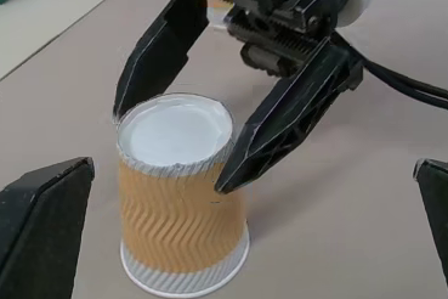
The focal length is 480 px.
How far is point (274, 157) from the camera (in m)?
0.201
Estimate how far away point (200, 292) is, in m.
0.233
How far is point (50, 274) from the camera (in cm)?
7.8
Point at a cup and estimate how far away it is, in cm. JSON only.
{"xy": [180, 197], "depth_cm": 19.3}
